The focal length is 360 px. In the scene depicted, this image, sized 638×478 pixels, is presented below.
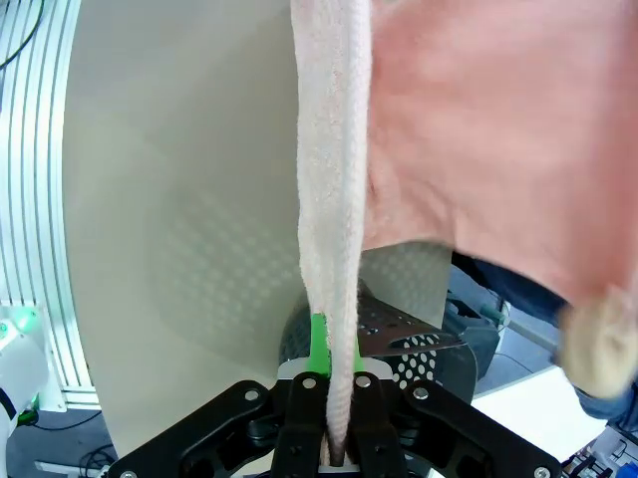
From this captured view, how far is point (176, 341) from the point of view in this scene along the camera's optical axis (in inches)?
18.93

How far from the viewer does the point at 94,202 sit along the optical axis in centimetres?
40.6

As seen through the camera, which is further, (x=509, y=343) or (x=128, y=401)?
(x=509, y=343)

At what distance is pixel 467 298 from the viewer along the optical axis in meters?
1.793

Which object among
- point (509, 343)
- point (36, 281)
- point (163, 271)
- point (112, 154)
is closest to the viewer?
point (112, 154)

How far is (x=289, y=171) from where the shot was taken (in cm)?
47.7

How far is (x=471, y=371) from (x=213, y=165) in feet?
1.408

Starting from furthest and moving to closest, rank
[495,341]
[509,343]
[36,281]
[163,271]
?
[509,343], [495,341], [36,281], [163,271]

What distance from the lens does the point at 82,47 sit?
13.82 inches

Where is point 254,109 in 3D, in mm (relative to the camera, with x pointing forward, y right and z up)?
(446, -86, 180)

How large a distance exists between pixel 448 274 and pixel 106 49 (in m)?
0.637

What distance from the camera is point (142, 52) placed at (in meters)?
0.382

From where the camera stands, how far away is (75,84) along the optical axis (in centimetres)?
36.1

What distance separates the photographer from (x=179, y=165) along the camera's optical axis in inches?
17.07

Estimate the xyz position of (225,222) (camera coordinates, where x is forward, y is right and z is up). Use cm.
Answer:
(46.8, -12.6, 3.1)

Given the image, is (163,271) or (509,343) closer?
(163,271)

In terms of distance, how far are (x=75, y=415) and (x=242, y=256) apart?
1.526 metres

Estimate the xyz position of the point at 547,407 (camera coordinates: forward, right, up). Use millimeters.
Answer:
(873, 699, -499)

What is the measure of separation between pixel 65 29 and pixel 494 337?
1677 mm

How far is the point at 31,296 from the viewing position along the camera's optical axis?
0.515 m

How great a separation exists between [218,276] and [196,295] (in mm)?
41

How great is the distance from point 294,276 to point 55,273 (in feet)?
1.451

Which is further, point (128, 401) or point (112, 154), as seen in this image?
point (128, 401)
